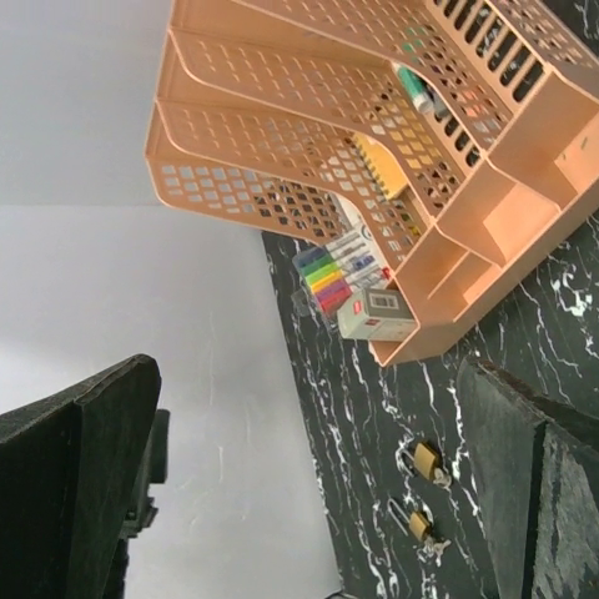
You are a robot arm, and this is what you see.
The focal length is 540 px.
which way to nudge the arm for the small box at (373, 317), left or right Right.
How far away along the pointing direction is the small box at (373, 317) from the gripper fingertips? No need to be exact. Approximately 10 inches.
